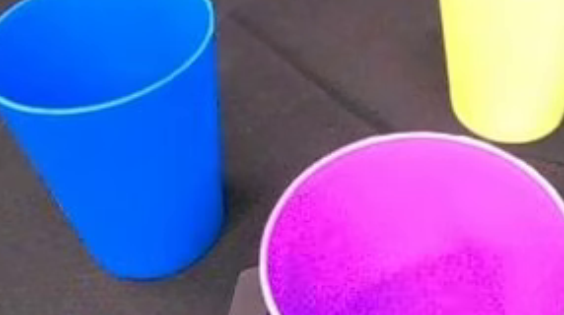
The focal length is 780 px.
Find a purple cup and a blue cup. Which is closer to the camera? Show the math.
Purple cup: pixel (424, 258), depth ≈ 19.1 cm
Blue cup: pixel (95, 71), depth ≈ 24.8 cm
Comparison: 19.1 < 24.8
Closer: purple cup
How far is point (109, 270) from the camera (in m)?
0.244
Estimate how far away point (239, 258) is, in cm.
25.1
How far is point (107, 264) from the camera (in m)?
0.241
